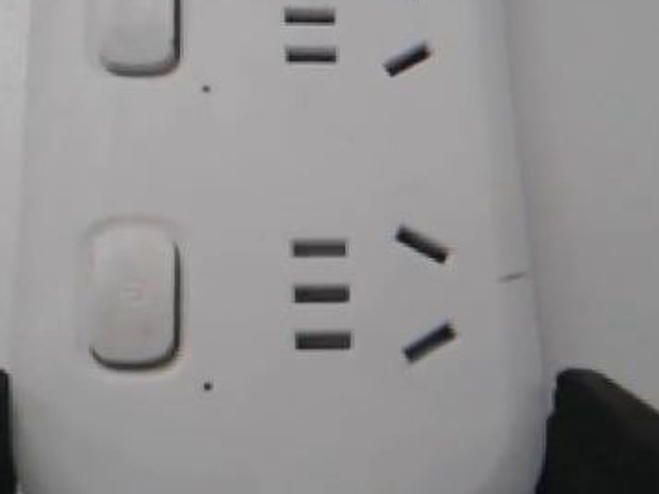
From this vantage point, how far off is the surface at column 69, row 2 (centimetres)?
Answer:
13.5 cm.
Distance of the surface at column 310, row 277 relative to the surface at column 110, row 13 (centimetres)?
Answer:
5.0 cm.
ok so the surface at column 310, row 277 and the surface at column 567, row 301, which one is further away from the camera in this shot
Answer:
The surface at column 567, row 301.
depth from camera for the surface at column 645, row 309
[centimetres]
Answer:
16.4 cm.
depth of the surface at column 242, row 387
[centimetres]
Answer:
11.9 cm.
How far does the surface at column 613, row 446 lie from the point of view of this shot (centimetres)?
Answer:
10.6 cm.
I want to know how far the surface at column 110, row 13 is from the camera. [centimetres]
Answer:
13.4 cm.
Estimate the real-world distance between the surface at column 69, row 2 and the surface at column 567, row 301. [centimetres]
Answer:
9.7 cm.
